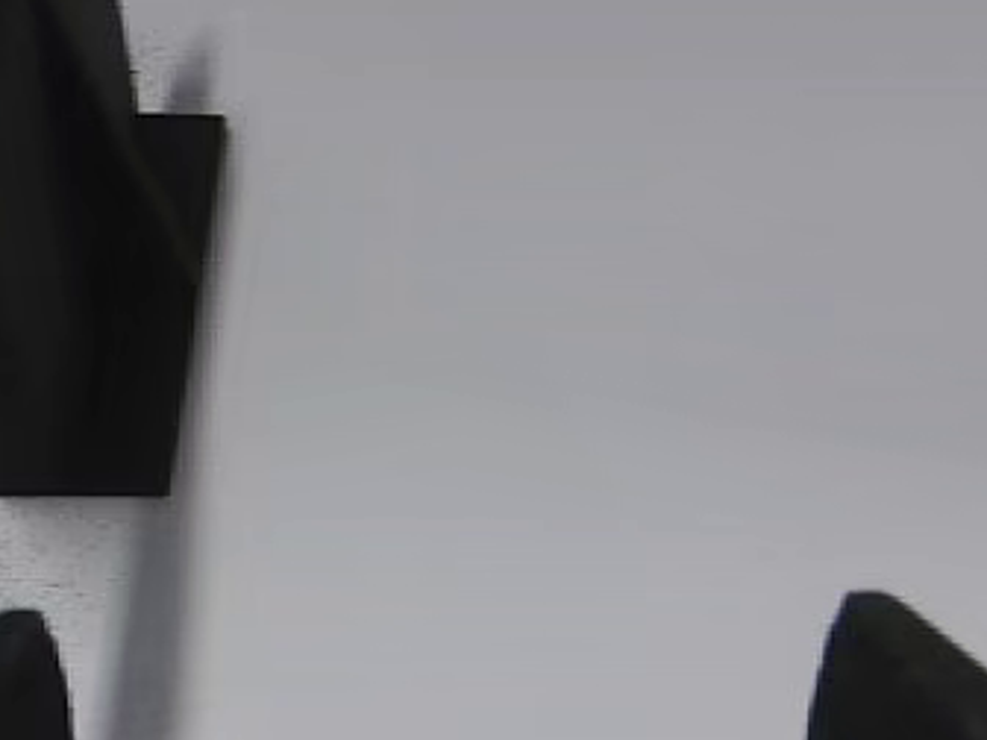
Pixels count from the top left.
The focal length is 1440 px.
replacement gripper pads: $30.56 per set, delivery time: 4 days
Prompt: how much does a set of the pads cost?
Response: a set of the pads costs $30.56.

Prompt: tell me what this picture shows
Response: it's a blurry close-up of a plain light grey surface with a black, straight-edged object on the left and dark gripper tips poking in at the bottom.

Prompt: What's the remaining forward stroke to the point at (63, 212), in cm?
Response: ~28.8 cm

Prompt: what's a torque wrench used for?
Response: it's used to tighten bolts or nuts to a specific torque.

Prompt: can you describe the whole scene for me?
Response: most of the view is a smooth, pale grey surface with nothing on it. a dark black shape with straight edges sits along the left side, near a blurry grey strip and a speckled whitish area. two dark tips, probably the gripper's fingers, show at the bottom corners.

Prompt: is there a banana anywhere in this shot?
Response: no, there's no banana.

Prompt: left or right for the point at (63, 212)
Response: left

